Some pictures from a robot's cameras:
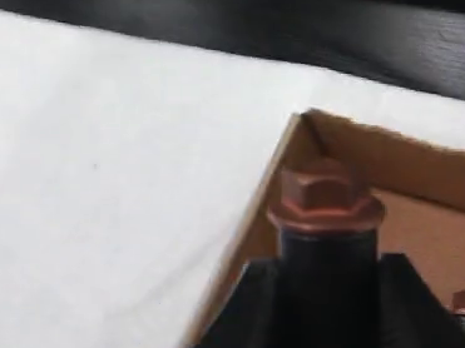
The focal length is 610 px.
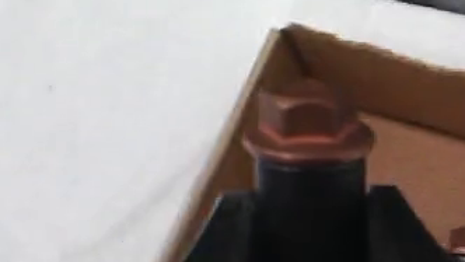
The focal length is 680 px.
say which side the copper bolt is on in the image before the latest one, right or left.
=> Right
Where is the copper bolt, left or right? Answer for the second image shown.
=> Right
